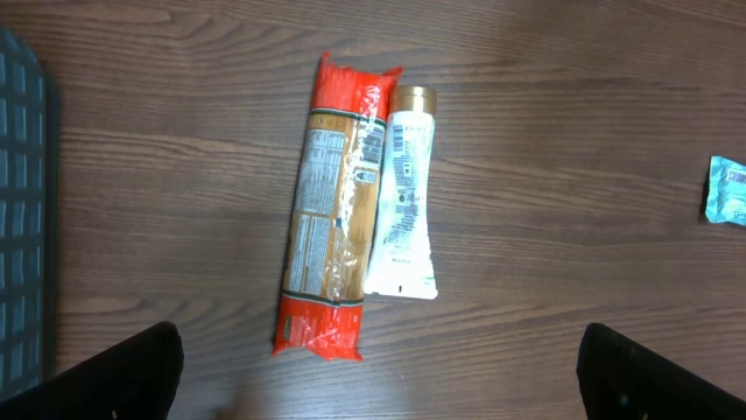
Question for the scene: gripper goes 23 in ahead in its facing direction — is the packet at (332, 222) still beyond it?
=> no
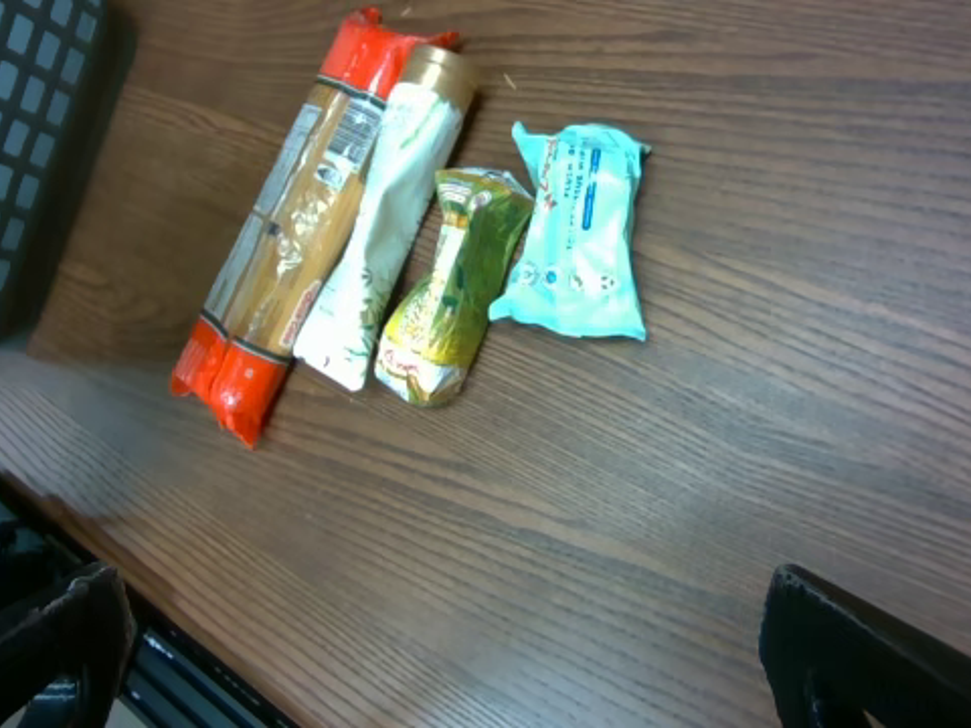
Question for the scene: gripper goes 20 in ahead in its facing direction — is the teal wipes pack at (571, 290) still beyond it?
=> no
